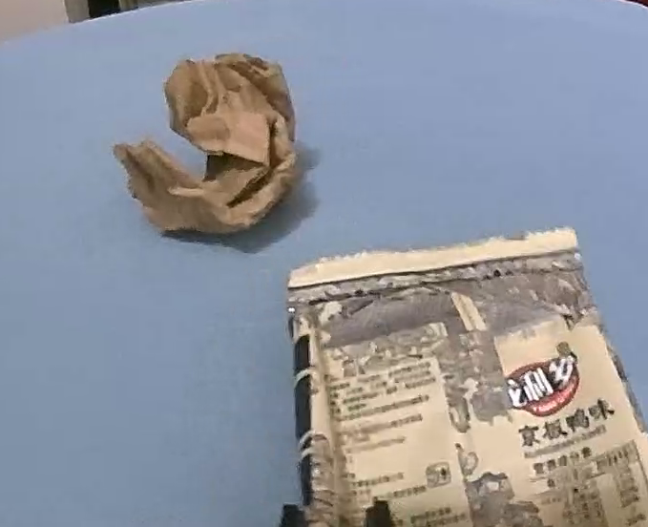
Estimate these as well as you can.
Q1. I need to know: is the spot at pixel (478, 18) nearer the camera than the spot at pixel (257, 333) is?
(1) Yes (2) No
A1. 2

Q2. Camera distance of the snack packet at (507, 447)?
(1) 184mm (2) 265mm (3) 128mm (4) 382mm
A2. 3

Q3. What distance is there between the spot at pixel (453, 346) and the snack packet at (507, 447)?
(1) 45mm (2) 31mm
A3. 2

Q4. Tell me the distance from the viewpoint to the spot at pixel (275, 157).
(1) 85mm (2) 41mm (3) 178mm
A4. 3

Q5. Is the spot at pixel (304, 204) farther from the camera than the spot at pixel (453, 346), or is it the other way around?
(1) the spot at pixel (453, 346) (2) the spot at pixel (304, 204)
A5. 2

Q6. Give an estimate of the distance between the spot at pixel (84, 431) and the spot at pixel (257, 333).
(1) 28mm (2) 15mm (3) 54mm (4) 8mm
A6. 3

